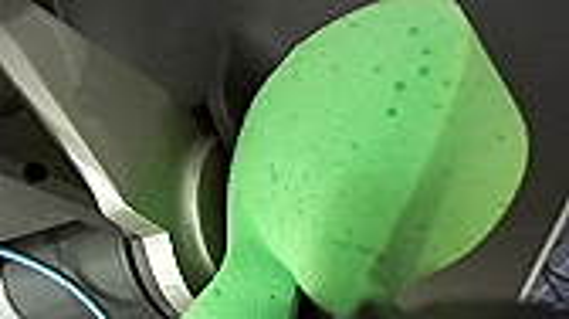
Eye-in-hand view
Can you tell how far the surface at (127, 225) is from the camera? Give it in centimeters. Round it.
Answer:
13 centimeters
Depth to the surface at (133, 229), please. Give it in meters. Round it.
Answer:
0.13 meters
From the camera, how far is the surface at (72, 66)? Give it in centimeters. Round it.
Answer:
12 centimeters
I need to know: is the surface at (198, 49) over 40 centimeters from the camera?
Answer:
no
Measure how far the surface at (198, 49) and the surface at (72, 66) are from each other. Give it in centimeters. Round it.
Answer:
14 centimeters
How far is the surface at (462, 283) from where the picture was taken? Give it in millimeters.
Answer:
191 millimeters
